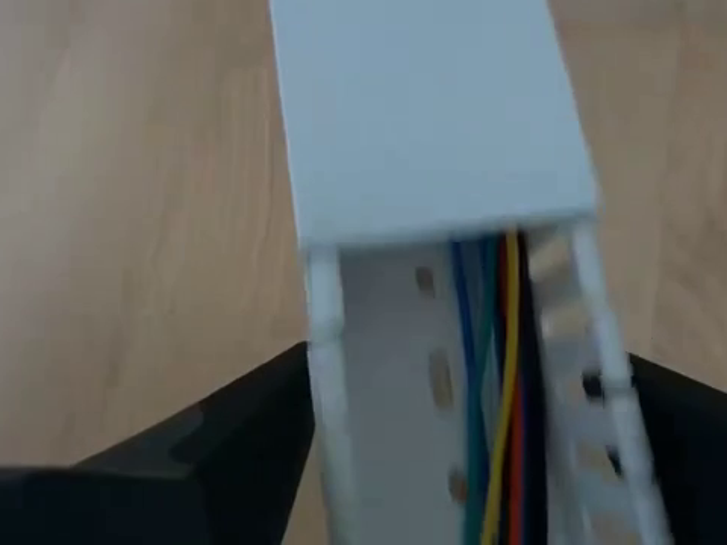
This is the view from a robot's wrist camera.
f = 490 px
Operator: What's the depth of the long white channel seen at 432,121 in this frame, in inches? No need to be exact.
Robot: Roughly 3 inches from the viewpoint.
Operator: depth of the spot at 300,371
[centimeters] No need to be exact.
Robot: Roughly 9 centimeters.
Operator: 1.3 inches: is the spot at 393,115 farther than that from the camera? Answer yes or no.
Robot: Yes
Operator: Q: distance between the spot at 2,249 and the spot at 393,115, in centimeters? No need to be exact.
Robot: About 11 centimeters, straight-line.
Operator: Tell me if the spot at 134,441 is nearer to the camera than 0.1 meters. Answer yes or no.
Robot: Yes
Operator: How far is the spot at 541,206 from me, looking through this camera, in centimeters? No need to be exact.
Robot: Somewhere near 8 centimeters.
